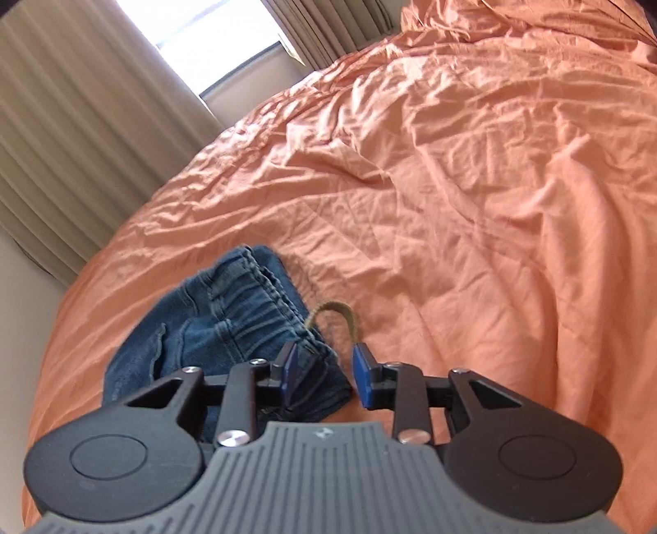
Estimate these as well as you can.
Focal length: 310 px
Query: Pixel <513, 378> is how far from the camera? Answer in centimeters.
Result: 13.5
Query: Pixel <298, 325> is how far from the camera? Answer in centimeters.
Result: 22.9
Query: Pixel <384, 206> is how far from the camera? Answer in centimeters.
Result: 30.6
